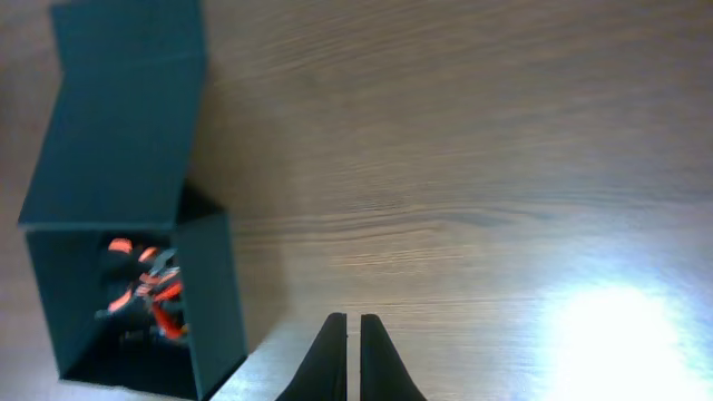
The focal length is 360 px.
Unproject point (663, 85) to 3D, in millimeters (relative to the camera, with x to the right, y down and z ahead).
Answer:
(239, -88, 276)

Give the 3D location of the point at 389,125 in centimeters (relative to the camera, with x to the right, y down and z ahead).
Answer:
(3.4, -6.9, 33.7)

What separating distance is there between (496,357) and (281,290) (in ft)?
0.758

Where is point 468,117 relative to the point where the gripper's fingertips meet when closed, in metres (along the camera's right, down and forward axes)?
(0.101, -0.107, 0.222)

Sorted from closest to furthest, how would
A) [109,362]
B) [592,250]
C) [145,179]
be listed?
[592,250], [145,179], [109,362]

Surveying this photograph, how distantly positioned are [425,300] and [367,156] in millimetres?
153

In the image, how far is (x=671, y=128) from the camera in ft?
0.917

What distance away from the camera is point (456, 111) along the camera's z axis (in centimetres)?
31.9

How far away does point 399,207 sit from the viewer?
1.142 ft

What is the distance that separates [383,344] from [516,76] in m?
0.295

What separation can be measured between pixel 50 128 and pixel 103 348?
0.273 m

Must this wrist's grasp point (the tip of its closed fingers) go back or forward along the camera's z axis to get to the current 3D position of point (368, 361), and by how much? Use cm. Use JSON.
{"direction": "back", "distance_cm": 2.7}

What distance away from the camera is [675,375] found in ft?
1.019

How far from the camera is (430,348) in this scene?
36.6 cm

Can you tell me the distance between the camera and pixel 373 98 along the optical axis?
0.336 metres

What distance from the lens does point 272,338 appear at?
16.37 inches

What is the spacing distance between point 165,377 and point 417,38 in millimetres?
440

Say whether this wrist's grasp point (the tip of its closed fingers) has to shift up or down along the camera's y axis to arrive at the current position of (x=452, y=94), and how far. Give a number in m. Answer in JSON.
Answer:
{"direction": "up", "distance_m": 0.127}

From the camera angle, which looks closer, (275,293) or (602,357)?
(602,357)

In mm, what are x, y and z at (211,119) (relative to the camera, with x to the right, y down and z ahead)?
(-152, -85, 386)

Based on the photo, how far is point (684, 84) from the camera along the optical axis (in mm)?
273

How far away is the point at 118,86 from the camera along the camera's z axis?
1.295 feet

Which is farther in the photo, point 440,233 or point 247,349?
point 247,349

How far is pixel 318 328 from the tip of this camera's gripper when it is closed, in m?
0.323

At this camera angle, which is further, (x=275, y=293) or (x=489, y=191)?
(x=275, y=293)

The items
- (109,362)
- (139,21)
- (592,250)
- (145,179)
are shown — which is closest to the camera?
(592,250)

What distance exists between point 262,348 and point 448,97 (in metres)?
0.342
